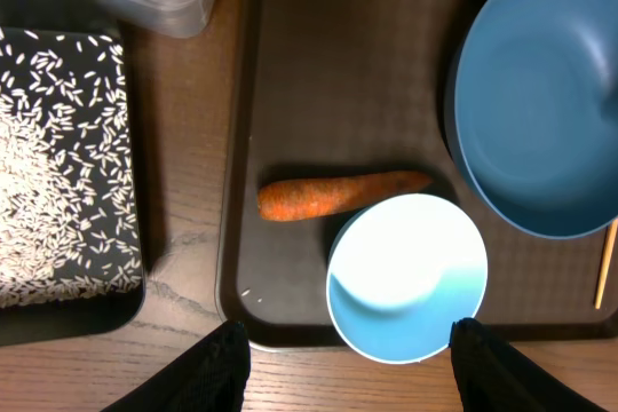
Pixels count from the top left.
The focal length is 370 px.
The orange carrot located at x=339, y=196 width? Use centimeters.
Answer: 2.4 cm
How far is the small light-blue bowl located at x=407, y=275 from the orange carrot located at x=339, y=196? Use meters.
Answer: 0.098 m
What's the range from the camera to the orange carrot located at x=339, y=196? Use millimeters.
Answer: 257 mm
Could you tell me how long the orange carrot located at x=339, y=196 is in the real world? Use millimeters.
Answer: 125 mm
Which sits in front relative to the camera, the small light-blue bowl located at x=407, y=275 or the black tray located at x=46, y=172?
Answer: the black tray
